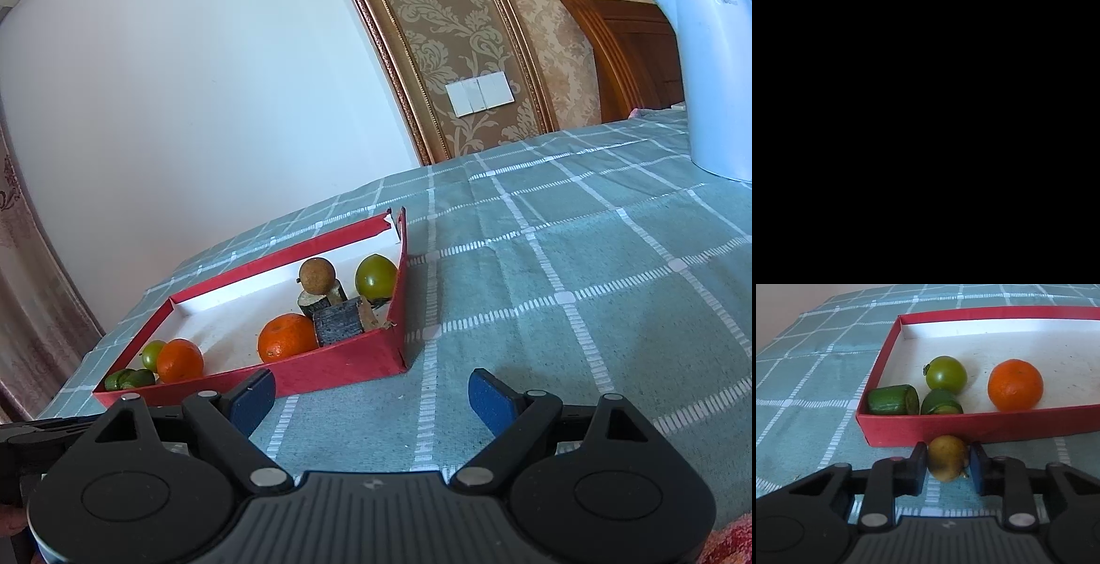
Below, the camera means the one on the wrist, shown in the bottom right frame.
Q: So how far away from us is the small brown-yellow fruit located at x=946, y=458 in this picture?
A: 142 millimetres
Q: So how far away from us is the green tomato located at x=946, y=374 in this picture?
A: 201 millimetres
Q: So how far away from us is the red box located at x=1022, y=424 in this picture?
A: 161 millimetres
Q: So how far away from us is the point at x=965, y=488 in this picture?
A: 158 millimetres
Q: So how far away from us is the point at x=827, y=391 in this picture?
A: 263 millimetres
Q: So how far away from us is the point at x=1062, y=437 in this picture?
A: 173 millimetres
